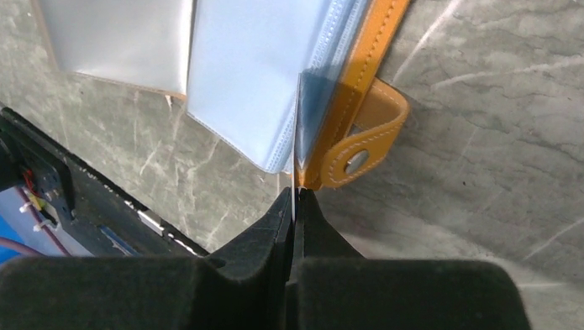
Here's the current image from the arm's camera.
> How far back from the lens is point <581, 105>? No need to be exact.
10 centimeters
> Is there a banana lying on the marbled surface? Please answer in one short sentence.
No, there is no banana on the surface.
> i need the depth for point <9, 237>
No need to be exact.
58 centimeters
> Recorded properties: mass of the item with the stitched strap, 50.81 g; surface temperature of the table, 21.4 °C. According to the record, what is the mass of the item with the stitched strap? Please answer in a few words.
50.81 g
> what is distance of the spot at <374, 50> to the camera
No need to be exact.
12 centimeters
> how much deeper in the frame is point <102, 227> than point <347, 138>
No need to be exact.
24 centimeters
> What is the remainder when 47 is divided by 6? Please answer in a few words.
The remainder is 5.
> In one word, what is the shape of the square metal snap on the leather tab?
Round
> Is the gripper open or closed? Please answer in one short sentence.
The gripper appears to be closed.
